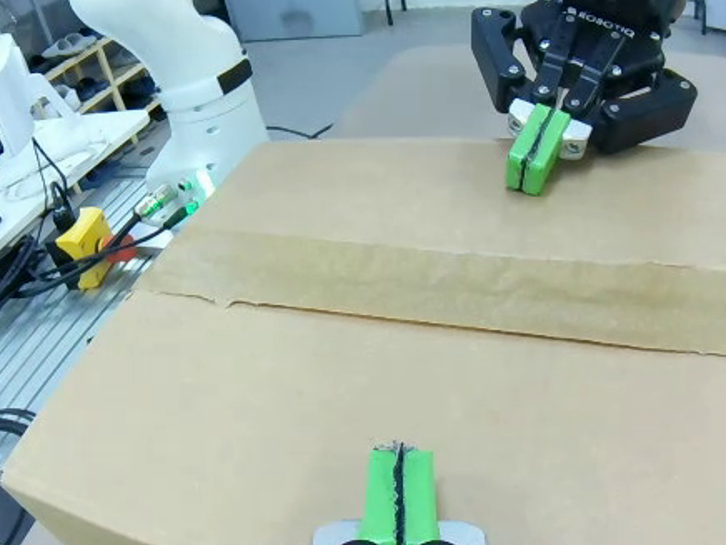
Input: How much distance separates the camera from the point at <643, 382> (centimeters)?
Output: Along the camera's viewing axis, the point at <643, 382> is 16.4 cm out.
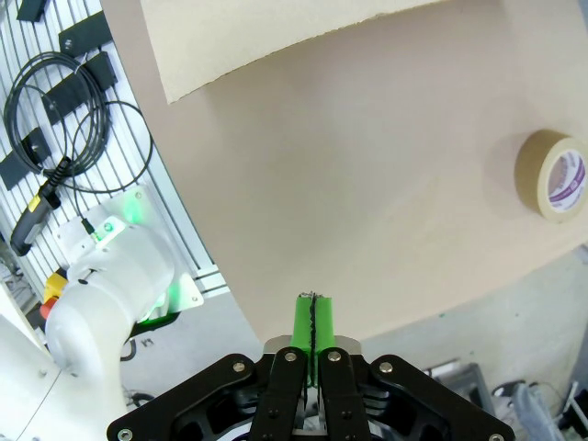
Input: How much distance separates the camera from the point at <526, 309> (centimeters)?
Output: Along the camera's viewing axis, the point at <526, 309> is 152.6 cm out.
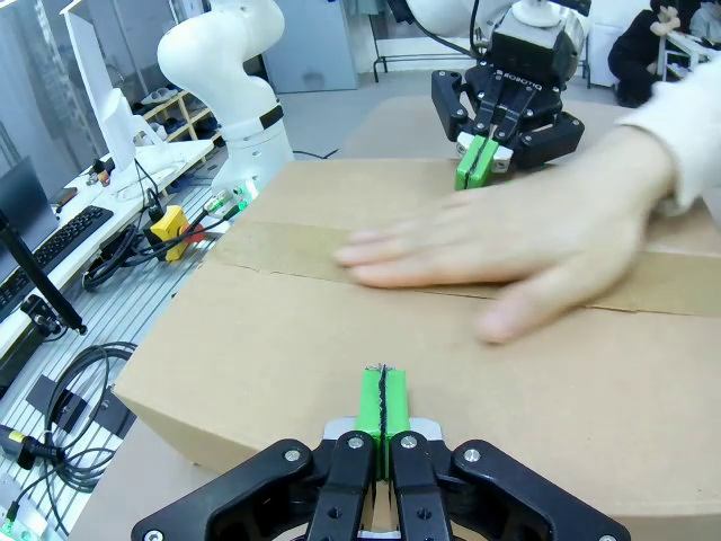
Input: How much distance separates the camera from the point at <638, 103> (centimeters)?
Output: Along the camera's viewing axis, the point at <638, 103> is 246.7 cm out.
